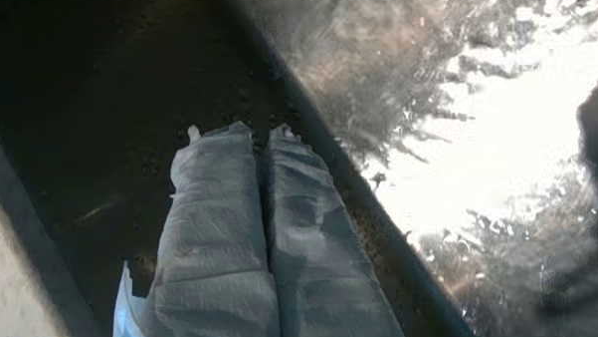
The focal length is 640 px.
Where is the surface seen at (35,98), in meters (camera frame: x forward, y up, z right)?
(0.239, 0.028, -0.103)

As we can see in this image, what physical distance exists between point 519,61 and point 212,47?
6.30 inches

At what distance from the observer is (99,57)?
11.18 inches

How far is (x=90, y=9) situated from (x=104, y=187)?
0.108 metres

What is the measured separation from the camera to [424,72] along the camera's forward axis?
36.5 cm

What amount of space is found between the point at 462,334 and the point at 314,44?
0.600 ft

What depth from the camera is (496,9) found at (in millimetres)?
347

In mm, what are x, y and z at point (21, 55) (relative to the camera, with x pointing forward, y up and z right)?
(247, 46, -113)

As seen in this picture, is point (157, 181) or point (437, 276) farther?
point (437, 276)

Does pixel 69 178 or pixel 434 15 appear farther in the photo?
pixel 434 15

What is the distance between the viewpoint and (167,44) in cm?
33.2

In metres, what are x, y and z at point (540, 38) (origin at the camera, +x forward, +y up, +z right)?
(0.340, 0.064, 0.117)

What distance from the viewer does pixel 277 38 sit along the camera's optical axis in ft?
1.292

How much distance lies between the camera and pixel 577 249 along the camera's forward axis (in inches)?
13.54

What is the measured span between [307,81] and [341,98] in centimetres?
2.3

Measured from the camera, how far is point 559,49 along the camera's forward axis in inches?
13.29

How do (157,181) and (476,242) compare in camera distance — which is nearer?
(157,181)

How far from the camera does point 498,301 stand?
362mm

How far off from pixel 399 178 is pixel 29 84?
0.214 meters

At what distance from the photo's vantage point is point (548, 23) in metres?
0.338

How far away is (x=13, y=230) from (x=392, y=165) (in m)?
0.231
